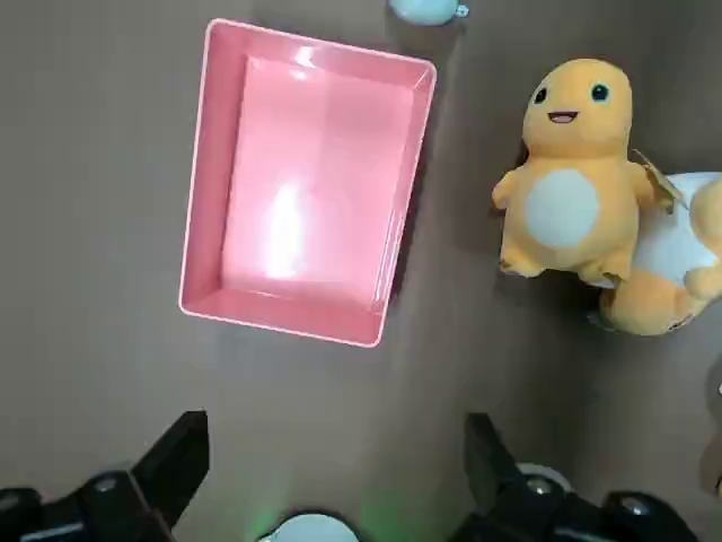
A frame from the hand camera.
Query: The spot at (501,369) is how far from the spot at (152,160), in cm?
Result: 56 cm
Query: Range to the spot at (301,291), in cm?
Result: 61 cm
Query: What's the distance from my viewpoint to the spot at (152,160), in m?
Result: 0.57 m
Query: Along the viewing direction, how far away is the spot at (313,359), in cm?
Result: 63 cm
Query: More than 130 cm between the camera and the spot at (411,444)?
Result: No
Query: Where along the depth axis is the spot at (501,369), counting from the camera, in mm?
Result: 633 mm
